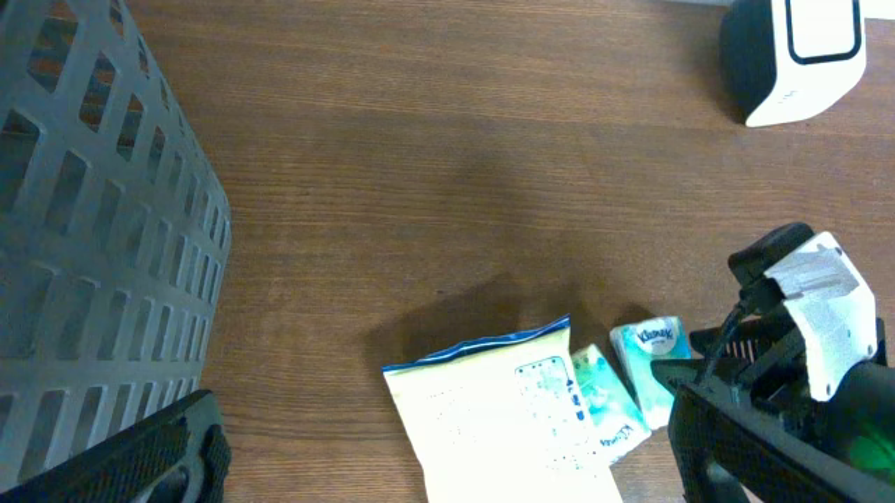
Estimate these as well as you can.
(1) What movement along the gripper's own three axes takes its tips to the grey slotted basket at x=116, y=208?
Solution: Left by 13.8 cm, up by 0.6 cm, forward by 10.5 cm.
